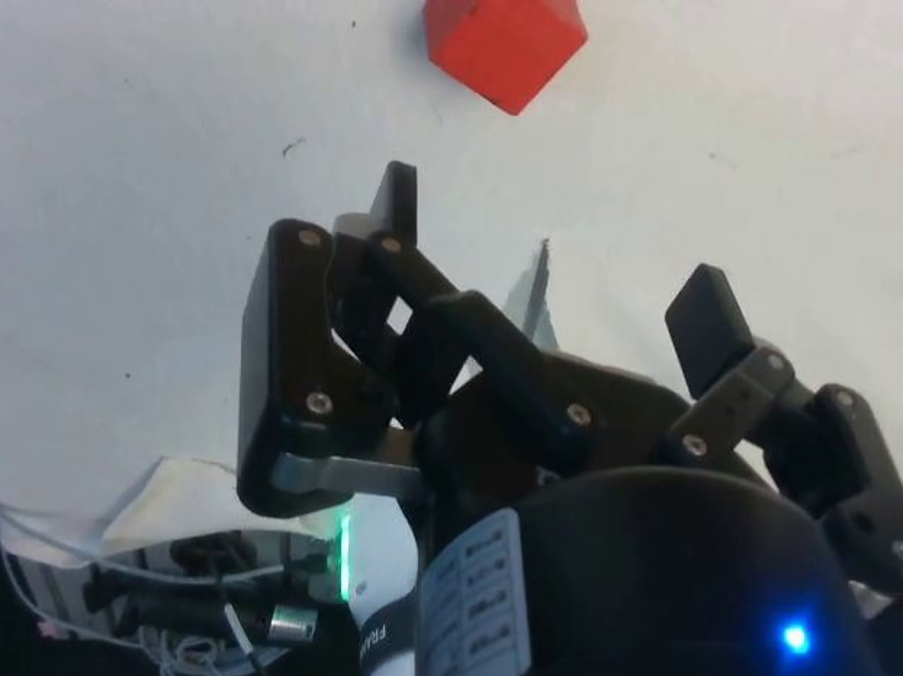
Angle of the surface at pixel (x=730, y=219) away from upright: 90 deg
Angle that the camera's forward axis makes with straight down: 45 deg
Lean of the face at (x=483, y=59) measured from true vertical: 85 deg
